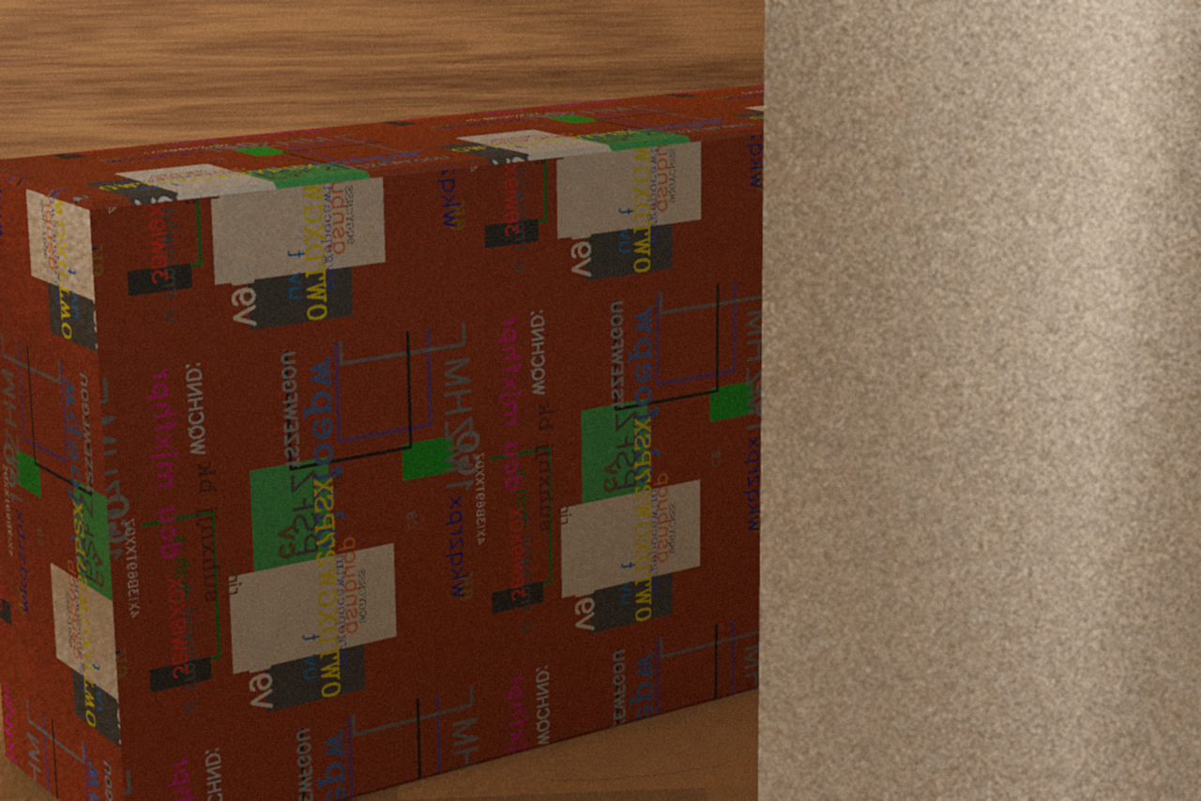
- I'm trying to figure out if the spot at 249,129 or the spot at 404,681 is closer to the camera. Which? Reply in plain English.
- That would be the spot at 404,681.
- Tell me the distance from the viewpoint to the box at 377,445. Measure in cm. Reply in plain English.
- The box at 377,445 sits about 32.8 cm away.
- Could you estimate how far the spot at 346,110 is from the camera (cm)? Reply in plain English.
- 63.6 cm from the camera.
